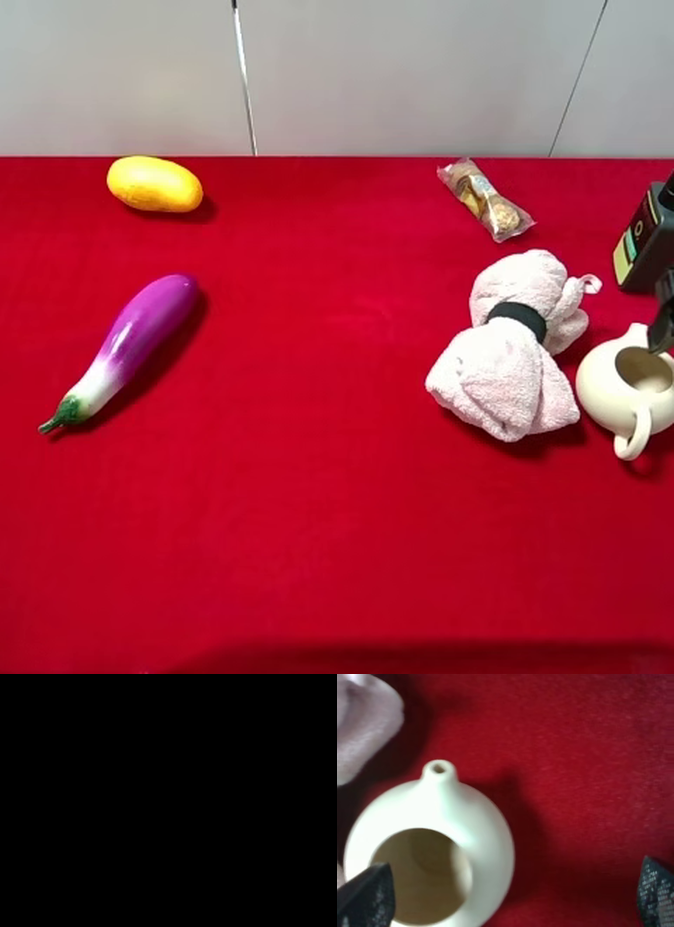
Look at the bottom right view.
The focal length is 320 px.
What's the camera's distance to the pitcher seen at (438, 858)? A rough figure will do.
Roughly 8 in.
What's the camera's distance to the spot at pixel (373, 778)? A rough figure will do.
Roughly 8 in.
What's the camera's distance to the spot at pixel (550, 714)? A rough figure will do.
Roughly 7 in.
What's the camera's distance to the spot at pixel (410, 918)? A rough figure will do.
Roughly 6 in.
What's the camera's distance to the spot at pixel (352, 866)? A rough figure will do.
Roughly 6 in.
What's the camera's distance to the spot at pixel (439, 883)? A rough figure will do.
Roughly 8 in.
